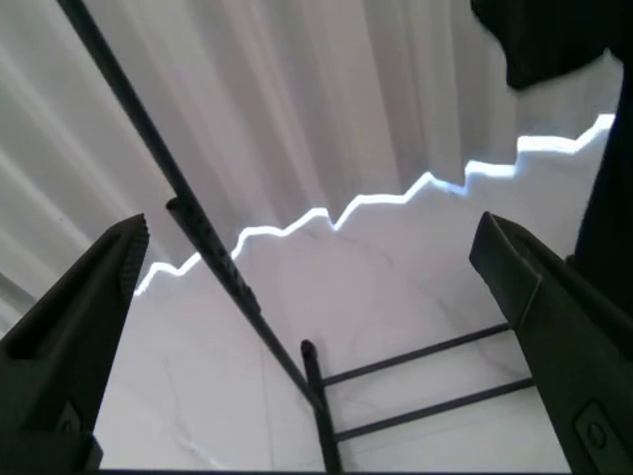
Camera-to-spot at (236, 255) range?
(A) 142.8 cm
(B) 296.3 cm
(C) 68.8 cm
(D) 33.1 cm
-> A
Find which of the spot at (215, 387) and the spot at (45, 40) lies farther from the camera.
(A) the spot at (45, 40)
(B) the spot at (215, 387)
-> B
Say whether the spot at (139, 347) sits closer to the lens than the spot at (104, 132) does.
(A) No
(B) Yes
-> A
Distance from the spot at (206, 127) to the spot at (45, 40)?
(A) 26.3 cm
(B) 16.8 cm
(C) 41.0 cm
-> C
Say the depth of the spot at (8, 177).
(A) 195.7 cm
(B) 106.2 cm
-> B
Not the pixel distance, the real one: how far is the spot at (215, 387) from the spot at (139, 347)?
(A) 31.3 cm
(B) 68.8 cm
-> A
I'd like the distance from the camera to the spot at (206, 127).
(A) 30.9 cm
(B) 59.2 cm
(C) 113.1 cm
(D) 16.2 cm
-> C
